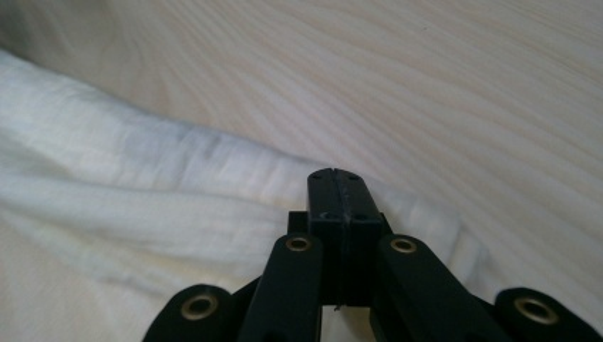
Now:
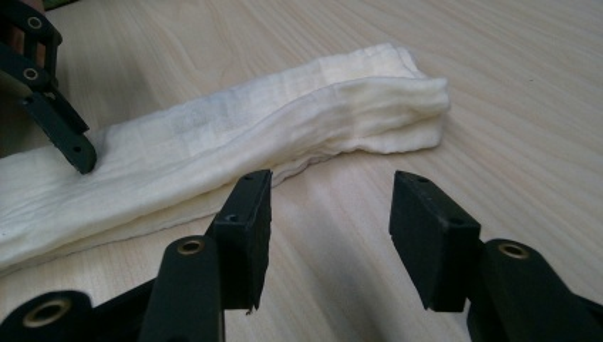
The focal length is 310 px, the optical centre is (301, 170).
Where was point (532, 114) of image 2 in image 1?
[423, 63]
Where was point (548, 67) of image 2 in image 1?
[441, 14]
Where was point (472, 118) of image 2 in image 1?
[365, 72]
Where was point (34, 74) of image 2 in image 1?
moved
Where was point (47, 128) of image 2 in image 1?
moved
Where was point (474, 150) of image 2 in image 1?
[364, 104]
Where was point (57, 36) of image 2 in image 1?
moved
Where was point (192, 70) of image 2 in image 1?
[75, 49]
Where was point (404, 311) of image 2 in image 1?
hidden
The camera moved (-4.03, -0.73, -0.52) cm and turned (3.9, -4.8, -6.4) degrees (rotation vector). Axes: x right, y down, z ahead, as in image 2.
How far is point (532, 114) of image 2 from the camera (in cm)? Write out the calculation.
In image 1: (423, 63)
Lens distortion: small
Corrected for the turn = (423, 63) rotated by (-3.9, 4.8, 6.4) degrees = (462, 98)
Disparity in x = 462 − 532 = -70 px
Pixels from centre = 462 − 301 = 161 px
Depth = (focal length × move right − pixels from centre × move ahead) ÷ disparity = (310 × (-4.03) − 161 × (-0.52)) ÷ (-70) = (-1249.3 − (-83.72)) ÷ (-70) = -1165.58 ÷ (-70) = 16.7 cm
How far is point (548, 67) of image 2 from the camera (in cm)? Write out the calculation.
In image 1: (441, 14)
Lens distortion: small
Corrected for the turn = (441, 14) rotated by (-3.9, 4.8, 6.4) degrees = (485, 51)
Disparity in x = 485 − 548 = -63 px
Pixels from centre = 485 − 301 = 184 px
Depth = (focal length × move right − pixels from centre × move ahead) ÷ disparity = (310 × (-4.03) − 184 × (-0.52)) ÷ (-63) = (-1249.3 − (-95.68)) ÷ (-63) = -1153.62 ÷ (-63) = 18.3 cm
